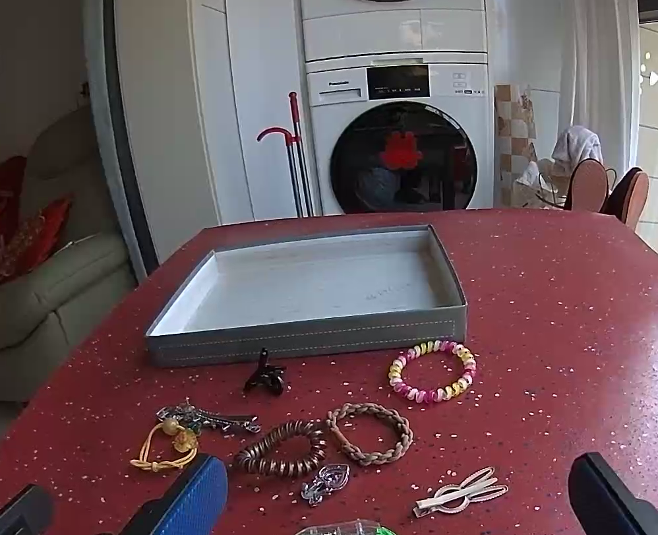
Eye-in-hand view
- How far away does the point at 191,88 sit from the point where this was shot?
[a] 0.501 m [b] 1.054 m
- b
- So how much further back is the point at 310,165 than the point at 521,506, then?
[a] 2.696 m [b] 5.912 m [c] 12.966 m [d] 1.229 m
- d
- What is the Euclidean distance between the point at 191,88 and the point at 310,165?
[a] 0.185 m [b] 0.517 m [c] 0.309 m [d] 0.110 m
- b
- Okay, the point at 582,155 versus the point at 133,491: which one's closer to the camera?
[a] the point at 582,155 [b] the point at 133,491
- b
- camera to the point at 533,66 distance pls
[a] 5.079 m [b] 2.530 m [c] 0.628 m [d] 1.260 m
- d
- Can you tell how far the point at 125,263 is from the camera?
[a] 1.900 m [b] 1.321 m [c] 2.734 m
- b
